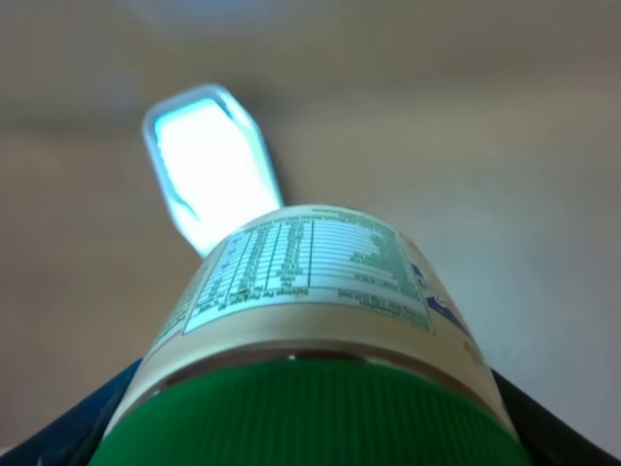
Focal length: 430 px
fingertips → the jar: 3 cm
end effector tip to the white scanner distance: 32 cm
